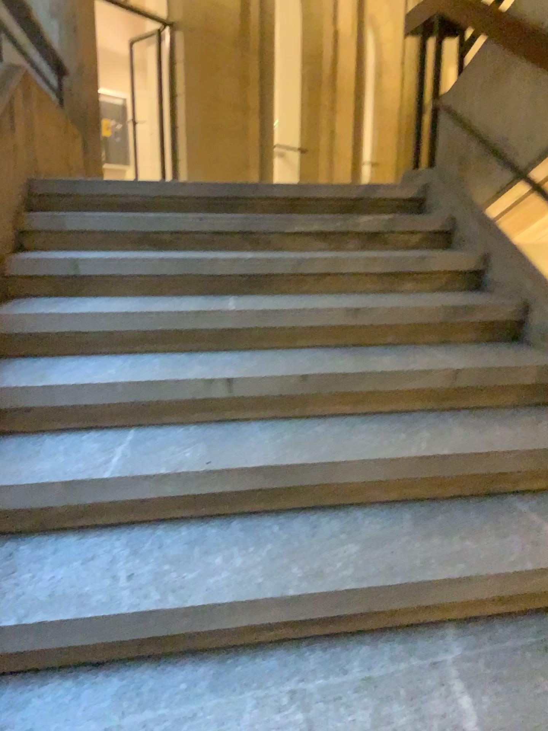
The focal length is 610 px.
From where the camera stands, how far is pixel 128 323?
208 centimetres

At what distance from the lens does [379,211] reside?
2.92m

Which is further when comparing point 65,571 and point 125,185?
point 125,185

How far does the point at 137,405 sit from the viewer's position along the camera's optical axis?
1841mm

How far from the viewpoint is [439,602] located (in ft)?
4.51

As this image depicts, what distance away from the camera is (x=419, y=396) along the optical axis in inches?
77.4

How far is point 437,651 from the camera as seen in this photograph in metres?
1.31

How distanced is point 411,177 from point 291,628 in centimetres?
239

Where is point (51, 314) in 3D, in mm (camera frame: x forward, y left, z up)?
(2062, 752, 147)

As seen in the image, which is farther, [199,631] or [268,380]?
[268,380]

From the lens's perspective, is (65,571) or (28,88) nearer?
(65,571)

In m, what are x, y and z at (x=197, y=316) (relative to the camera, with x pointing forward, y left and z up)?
(2.11, 0.26, 0.14)

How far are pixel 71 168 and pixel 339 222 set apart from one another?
140 cm

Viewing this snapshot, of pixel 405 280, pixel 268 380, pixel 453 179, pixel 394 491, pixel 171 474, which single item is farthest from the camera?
pixel 453 179

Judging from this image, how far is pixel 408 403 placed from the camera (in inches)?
77.4

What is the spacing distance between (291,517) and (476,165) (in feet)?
7.09

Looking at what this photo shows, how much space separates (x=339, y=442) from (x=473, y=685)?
660 millimetres

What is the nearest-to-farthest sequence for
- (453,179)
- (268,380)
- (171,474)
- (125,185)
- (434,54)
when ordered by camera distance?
(171,474) < (268,380) < (125,185) < (453,179) < (434,54)

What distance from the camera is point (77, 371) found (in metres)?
1.83

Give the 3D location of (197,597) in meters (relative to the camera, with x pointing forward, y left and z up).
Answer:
(1.27, 0.16, -0.50)

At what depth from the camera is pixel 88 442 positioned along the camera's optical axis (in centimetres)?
166

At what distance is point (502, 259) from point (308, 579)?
169 centimetres

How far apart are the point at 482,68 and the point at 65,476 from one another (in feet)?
9.04
